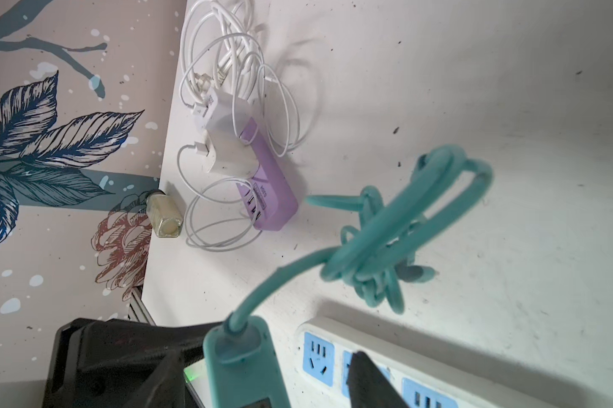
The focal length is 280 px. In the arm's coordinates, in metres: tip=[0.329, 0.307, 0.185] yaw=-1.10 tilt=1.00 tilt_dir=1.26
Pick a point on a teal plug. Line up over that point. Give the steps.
Teal plug: pixel (247, 387)
Spot straight below the gripper: (278, 362)
Gap right in the picture: about -0.006 m
Gap up in the picture: about -0.007 m
Picture right, in the arm's axes = (cos(yaw), sin(yaw)) = (cos(-1.10), sin(-1.10)) = (0.454, -0.891)
Picture up, in the arm's axes = (-sin(yaw), cos(yaw)) = (0.891, 0.454)
Move = gap right * picture right + gap up * picture up = -0.006 * (0.454, -0.891) + (-0.007) * (0.891, 0.454) = (-0.009, 0.002) m
Goal = tip + move = (0.329, 0.307) + (-0.009, 0.002) = (0.320, 0.309) m
Length of the move = sqrt((-0.009)^2 + 0.002^2) = 0.009 m
Lined up already (within 0.02 m)? 0.009 < 0.02, so yes
